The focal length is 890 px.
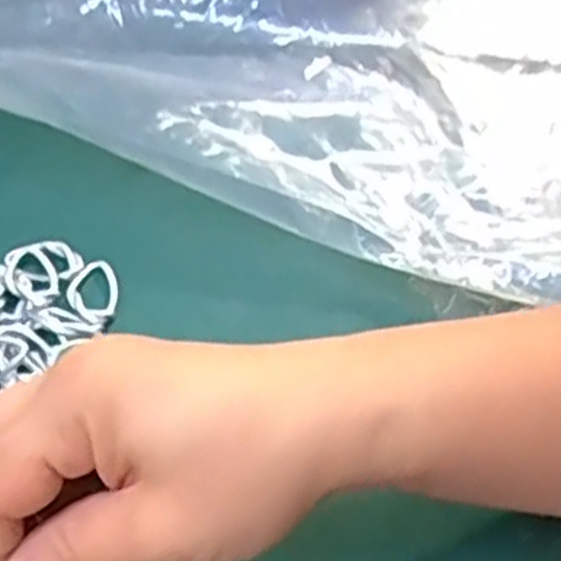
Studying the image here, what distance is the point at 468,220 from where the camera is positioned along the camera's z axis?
37.8 cm

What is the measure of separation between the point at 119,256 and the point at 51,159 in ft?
0.204

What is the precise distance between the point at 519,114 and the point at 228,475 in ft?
0.881

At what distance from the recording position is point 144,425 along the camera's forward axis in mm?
222

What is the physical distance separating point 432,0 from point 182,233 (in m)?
0.209

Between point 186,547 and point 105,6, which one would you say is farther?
point 105,6

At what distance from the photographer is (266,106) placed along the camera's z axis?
41.4 cm

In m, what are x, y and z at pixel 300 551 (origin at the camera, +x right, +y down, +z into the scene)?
(0.007, 0.090, 0.294)

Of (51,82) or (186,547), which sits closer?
(186,547)

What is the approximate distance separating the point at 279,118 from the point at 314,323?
108 millimetres

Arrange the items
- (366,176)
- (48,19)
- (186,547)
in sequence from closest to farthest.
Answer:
(186,547), (366,176), (48,19)

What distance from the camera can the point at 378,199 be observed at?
38.1cm

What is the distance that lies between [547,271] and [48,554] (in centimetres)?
21.9

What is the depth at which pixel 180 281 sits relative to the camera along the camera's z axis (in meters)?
0.360

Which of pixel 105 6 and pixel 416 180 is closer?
pixel 416 180

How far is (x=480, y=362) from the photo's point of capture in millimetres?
240

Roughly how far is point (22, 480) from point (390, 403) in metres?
0.096

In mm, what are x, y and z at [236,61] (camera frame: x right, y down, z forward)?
(-22, -108, 444)

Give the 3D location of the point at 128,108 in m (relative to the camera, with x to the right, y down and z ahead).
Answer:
(-0.069, -0.079, 0.411)

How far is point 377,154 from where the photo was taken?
15.82 inches

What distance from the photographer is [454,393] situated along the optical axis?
231mm

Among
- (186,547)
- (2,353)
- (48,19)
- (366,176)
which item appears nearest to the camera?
(186,547)

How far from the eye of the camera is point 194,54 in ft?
1.473
